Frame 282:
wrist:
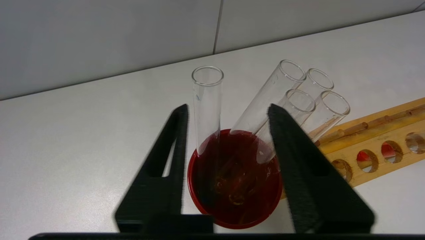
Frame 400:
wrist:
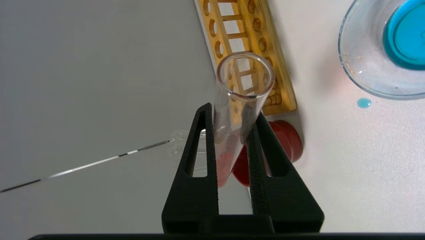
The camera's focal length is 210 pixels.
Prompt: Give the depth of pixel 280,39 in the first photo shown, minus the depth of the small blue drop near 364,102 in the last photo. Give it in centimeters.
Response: 13.0 centimetres

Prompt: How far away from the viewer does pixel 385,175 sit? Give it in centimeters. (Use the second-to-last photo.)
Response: ~28.6 centimetres

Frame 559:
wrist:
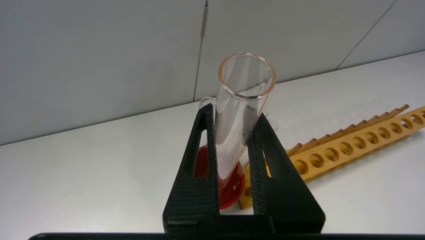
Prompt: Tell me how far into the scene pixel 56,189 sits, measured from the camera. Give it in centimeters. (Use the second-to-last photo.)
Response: ~37.1 centimetres

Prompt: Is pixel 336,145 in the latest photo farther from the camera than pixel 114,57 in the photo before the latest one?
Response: no

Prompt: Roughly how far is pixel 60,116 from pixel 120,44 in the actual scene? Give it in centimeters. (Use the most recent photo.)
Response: ~16.3 centimetres

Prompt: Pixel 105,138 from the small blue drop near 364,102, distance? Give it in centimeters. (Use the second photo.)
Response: ~40.7 centimetres

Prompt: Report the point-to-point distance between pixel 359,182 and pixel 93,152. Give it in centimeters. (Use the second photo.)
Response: ~41.9 centimetres

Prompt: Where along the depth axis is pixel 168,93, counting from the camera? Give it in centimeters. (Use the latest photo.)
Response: ~38.7 centimetres

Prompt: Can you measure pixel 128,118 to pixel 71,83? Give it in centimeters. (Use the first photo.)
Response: ~9.5 centimetres

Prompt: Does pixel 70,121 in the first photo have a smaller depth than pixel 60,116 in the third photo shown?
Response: yes

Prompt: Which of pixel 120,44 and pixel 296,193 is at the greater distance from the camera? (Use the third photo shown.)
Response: pixel 120,44

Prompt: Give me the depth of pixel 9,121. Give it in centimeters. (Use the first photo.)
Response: ~27.1 centimetres

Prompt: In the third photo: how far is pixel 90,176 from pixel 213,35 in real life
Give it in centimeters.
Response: ~28.6 centimetres

